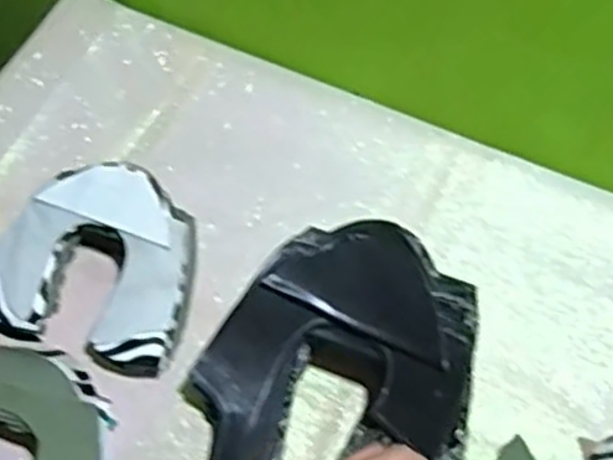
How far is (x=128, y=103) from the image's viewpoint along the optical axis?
808 millimetres

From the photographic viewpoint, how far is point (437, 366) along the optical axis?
1.994ft

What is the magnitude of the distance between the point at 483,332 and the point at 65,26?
49.0 cm

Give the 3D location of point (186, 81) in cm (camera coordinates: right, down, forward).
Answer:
(-12.0, -13.8, 83.5)

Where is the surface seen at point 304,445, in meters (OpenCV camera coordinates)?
(-0.004, 0.169, 0.643)

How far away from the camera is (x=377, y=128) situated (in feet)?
2.686

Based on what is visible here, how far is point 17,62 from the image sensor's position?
2.678 ft

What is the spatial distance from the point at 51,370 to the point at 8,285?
0.105 m

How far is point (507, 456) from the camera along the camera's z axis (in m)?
0.638

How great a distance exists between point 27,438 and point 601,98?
1.811 feet

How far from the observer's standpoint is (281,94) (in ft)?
2.772

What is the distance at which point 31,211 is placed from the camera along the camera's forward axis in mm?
674

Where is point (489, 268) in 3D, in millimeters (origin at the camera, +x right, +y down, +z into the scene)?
(154, 38, 750)

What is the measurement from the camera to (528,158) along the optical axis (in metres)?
0.836

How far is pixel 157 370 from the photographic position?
2.115 feet

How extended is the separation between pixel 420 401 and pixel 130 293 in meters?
0.233
